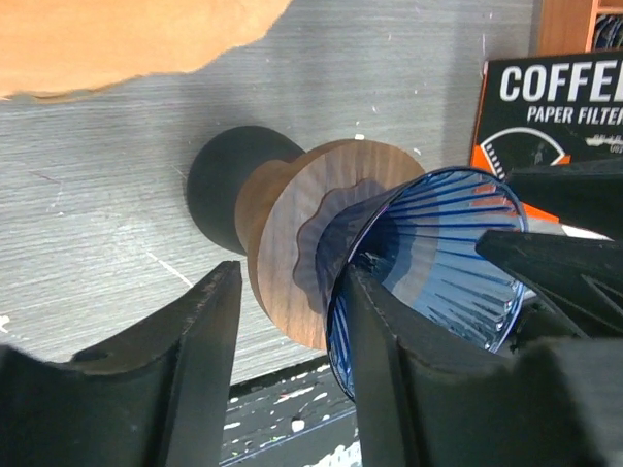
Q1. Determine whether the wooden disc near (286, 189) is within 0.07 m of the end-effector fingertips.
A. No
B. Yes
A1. B

